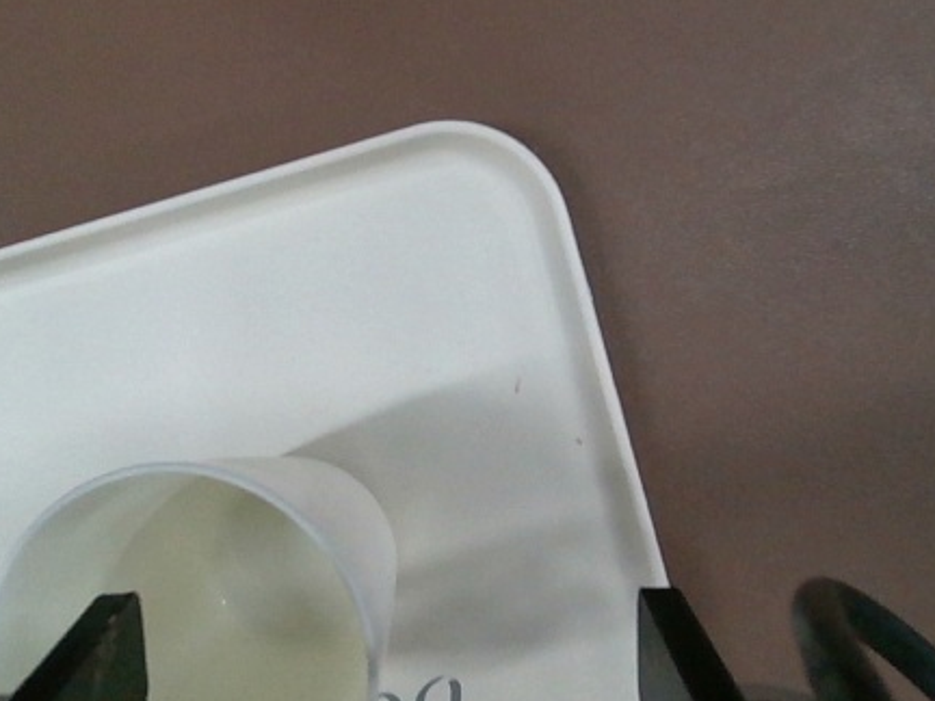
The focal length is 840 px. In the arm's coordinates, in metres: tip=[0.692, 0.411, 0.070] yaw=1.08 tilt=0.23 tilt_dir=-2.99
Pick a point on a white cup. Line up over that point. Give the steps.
White cup: at (258, 563)
Where the gripper would land: (439, 529)
Gap right in the image ≈ -0.052 m
Gap up in the image ≈ -0.009 m
Image right, in the arm's axes = (cos(yaw), sin(yaw)) = (cos(1.08), sin(1.08)) = (0.471, 0.882)
Image up, in the arm's axes = (-sin(yaw), cos(yaw)) = (-0.882, 0.471)
Move = gap right * image right + gap up * image up = -0.052 * (0.471, 0.882) + (-0.009) * (-0.882, 0.471) = (-0.017, -0.050) m
Goal = tip + move = (0.692, 0.411) + (-0.017, -0.050) = (0.675, 0.361) m
Distance to move = sqrt((-0.017)^2 + (-0.050)^2) = 0.053 m
Lined up to begin with (within 0.02 m)? 0.053 >= 0.02, so no
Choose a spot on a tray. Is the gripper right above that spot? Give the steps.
Tray: at (369, 306)
Where the gripper would land: (439, 529)
Gap right in the image ≈ -0.020 m
Gap up in the image ≈ 0.062 m
Image right, in the arm's axes = (cos(yaw), sin(yaw)) = (cos(1.08), sin(1.08)) = (0.471, 0.882)
Image up, in the arm's axes = (-sin(yaw), cos(yaw)) = (-0.882, 0.471)
Move = gap right * image right + gap up * image up = -0.020 * (0.471, 0.882) + 0.062 * (-0.882, 0.471) = (-0.064, 0.012) m
Goal = tip + move = (0.692, 0.411) + (-0.064, 0.012) = (0.628, 0.423) m
Distance to move = sqrt((-0.064)^2 + 0.012^2) = 0.065 m
Lined up (within 0.02 m)? 0.065 >= 0.02, so no
